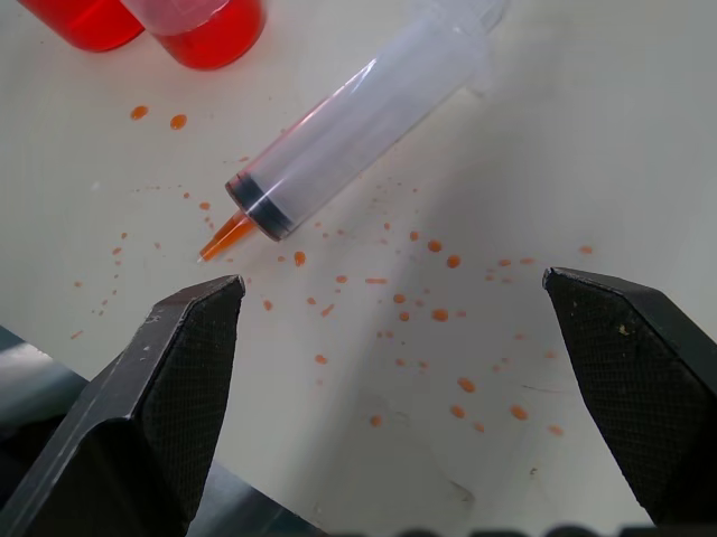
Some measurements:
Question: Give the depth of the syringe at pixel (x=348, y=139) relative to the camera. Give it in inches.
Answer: 8.9 in.

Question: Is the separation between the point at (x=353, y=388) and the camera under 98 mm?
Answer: No.

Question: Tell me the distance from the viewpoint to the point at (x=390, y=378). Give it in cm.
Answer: 19.3 cm.

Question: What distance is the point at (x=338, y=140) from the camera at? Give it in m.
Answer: 0.225 m.

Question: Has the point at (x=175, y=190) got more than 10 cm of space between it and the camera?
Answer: Yes.

